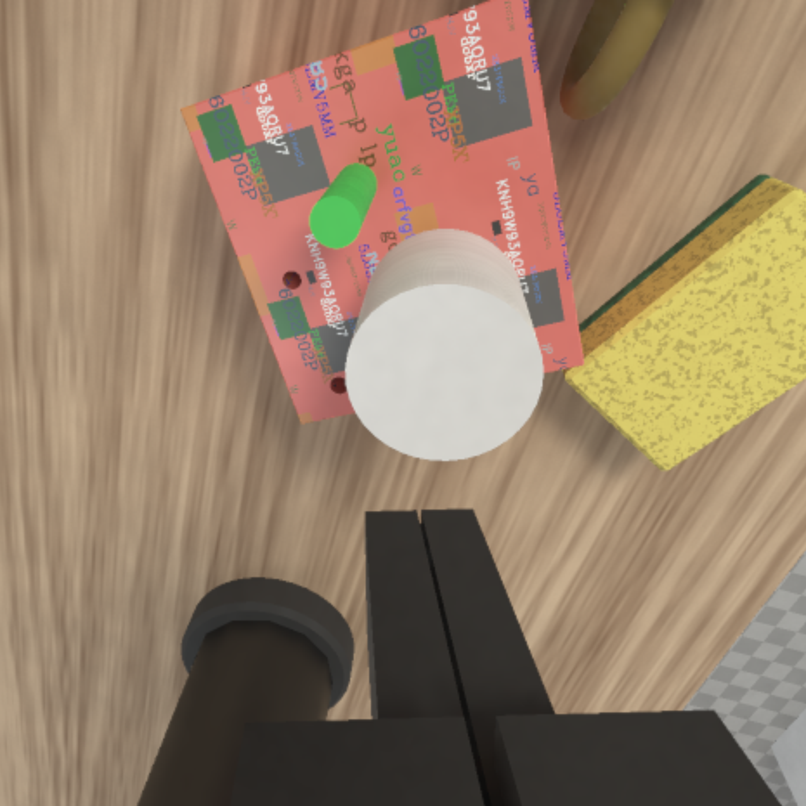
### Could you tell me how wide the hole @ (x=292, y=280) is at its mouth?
About 0.6cm

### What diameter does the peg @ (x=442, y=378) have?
About 4.6cm

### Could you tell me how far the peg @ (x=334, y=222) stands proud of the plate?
About 4.3cm

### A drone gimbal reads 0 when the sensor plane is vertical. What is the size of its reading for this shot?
About 61°

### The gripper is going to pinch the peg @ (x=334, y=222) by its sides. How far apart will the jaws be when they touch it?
About 1.1cm

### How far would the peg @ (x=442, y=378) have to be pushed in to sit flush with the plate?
About 4.8cm

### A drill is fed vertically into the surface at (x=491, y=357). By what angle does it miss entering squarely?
About 0°

